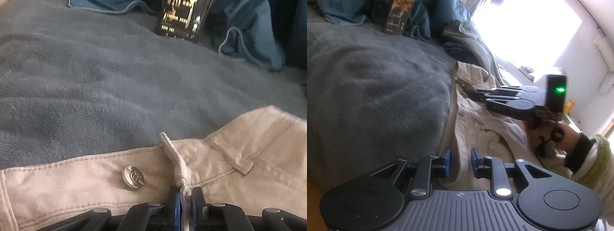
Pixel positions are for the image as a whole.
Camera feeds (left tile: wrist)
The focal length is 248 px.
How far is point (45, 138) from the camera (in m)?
0.139
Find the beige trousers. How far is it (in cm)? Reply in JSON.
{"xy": [286, 168], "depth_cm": 15.6}
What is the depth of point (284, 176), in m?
0.154
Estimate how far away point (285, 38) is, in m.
0.460
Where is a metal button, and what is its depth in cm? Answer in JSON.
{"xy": [132, 177], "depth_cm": 12.6}
